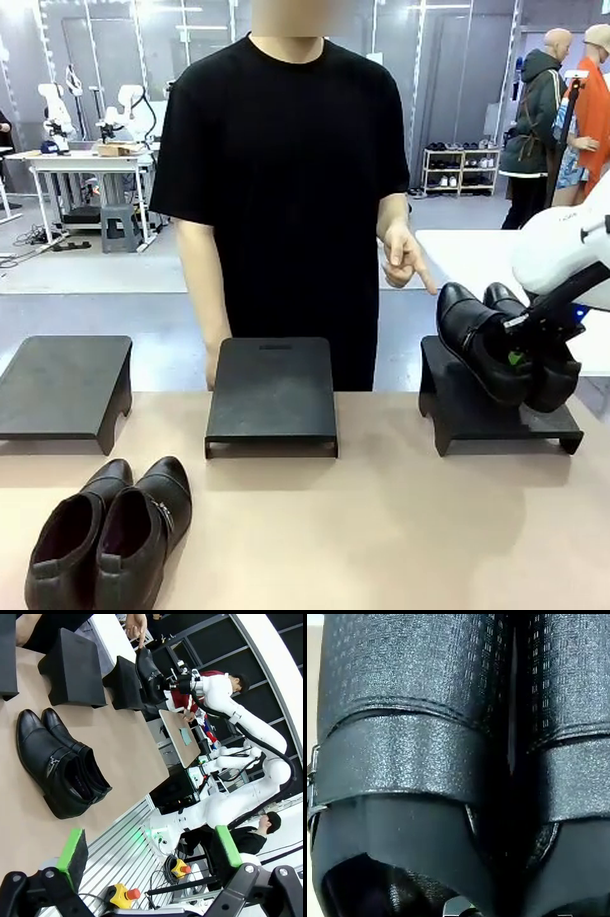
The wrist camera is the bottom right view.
How far off is the point at [567, 709] from whoever took this picture? A rough figure will do.
4 in
Give the depth of the point at [405, 682] relative to the camera. A rough figure will do.
4 in
What's the depth to the point at [569, 777]? A rough figure will do.
4 in
How much is the distance from the point at [569, 777] to the point at [565, 867]? A rough figure will do.
1 in
